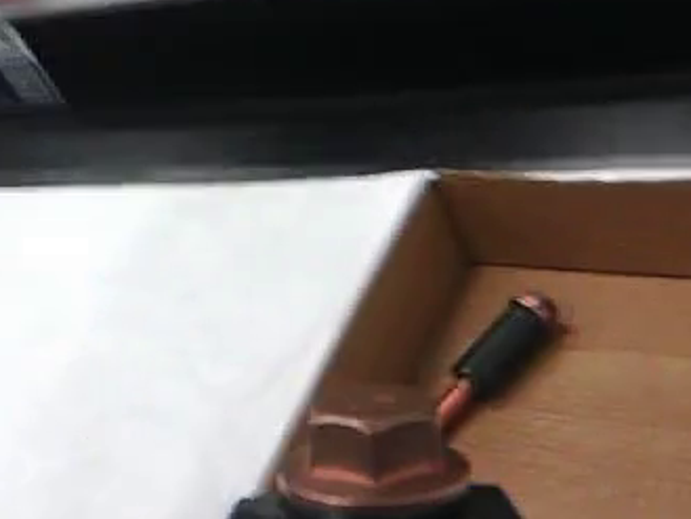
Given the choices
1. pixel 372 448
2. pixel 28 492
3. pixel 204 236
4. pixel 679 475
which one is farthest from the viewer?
pixel 204 236

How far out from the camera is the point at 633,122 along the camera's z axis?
452mm

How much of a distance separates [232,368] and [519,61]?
8.44 inches

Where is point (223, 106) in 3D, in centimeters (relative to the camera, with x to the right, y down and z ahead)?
(-6.9, -8.7, 59.0)

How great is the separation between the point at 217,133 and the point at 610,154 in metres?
0.223

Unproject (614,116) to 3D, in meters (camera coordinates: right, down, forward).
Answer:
(0.120, -0.063, 0.460)

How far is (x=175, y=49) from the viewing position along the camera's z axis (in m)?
0.605

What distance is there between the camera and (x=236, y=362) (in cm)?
42.8

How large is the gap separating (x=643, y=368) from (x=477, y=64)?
0.723 feet

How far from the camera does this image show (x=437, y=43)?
528 mm

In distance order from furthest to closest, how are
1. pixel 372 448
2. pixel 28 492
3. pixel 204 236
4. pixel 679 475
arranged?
1. pixel 204 236
2. pixel 28 492
3. pixel 679 475
4. pixel 372 448

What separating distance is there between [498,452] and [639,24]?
0.228 metres

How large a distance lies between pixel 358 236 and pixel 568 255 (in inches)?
4.05

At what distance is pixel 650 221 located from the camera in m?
0.370

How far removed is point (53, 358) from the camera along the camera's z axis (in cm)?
47.1

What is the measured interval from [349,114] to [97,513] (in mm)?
244

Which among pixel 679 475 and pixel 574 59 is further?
pixel 574 59

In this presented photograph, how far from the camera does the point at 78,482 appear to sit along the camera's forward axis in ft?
1.338

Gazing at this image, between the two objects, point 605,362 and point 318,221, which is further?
point 318,221

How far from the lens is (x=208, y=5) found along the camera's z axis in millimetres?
573

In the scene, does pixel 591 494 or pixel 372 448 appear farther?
pixel 591 494

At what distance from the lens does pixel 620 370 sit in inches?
14.16

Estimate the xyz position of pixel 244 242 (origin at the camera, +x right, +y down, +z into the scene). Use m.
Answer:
(-0.047, -0.008, 0.486)
